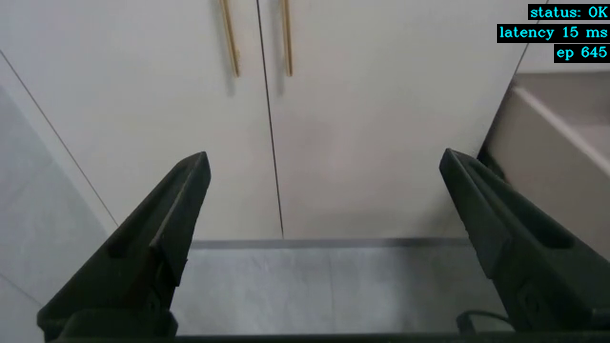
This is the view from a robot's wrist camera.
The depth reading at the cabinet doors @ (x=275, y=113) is 52.6 centimeters.
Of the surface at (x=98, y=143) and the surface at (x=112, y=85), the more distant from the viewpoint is the surface at (x=98, y=143).
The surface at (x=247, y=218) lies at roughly 71.2 centimeters from the camera.
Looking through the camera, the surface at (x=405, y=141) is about 56.9 centimeters away.
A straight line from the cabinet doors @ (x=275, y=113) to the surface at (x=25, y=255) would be 49.2 centimeters long.
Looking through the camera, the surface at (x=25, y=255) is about 53.7 centimeters away.
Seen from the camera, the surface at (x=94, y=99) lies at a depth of 50.3 centimeters.
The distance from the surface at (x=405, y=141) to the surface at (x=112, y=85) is 49.4 centimeters.
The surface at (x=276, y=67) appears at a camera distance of 47.0 centimeters.
